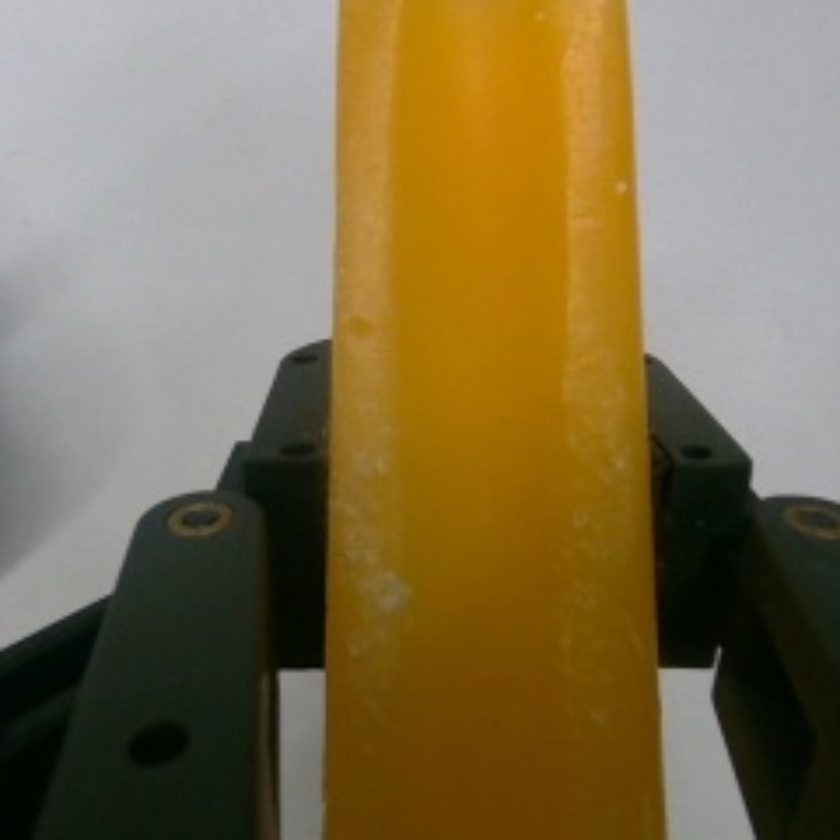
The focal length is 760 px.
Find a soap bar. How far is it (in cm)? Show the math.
Position in the image: (491, 656)
Endpoints: (330, 420), (645, 420)
Span in pixels = 645 - 330 = 315 px
True span ~ 3.2 cm
Depth = focal length * true span / span in pixels = 760 * 3.2 / 315 = 7.7 cm
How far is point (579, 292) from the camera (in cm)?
7.7
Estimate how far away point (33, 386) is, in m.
0.206
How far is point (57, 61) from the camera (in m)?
0.229
